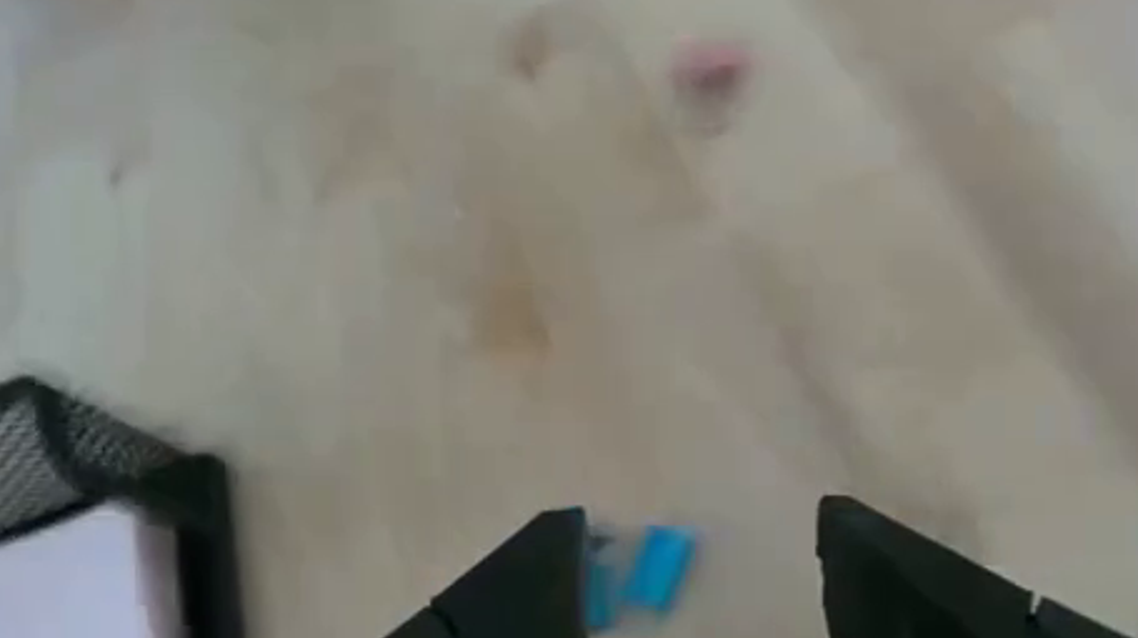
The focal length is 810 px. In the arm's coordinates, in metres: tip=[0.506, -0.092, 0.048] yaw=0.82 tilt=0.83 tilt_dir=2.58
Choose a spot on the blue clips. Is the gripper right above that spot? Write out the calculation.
Blue clips: at (641, 569)
Going straight down, the gripper lands at: (732, 604)
Offset right in the image ≈ -0.017 m
Offset up in the image ≈ 0.006 m
Image right, in the arm's axes = (cos(yaw), sin(yaw)) = (cos(0.82), sin(0.82)) = (0.682, 0.731)
Image up, in the arm's axes = (-sin(yaw), cos(yaw)) = (-0.731, 0.682)
Move = offset right * image right + offset up * image up = -0.017 * (0.682, 0.731) + 0.006 * (-0.731, 0.682) = (-0.016, -0.008) m
New position = tip + move = (0.506, -0.092) + (-0.016, -0.008) = (0.490, -0.100) m
Distance to move = sqrt((-0.016)^2 + (-0.008)^2) = 0.018 m
Lined up (within 0.02 m)? 0.018 < 0.02, so yes
